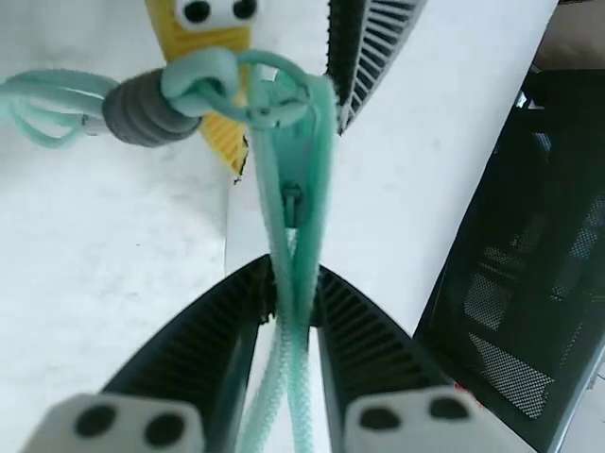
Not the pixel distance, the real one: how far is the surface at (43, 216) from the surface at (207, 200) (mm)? About 95 millimeters
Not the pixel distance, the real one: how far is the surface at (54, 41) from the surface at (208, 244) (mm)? About 148 millimeters
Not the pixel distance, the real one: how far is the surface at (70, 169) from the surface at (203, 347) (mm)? About 175 millimeters
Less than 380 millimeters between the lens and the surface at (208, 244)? Yes
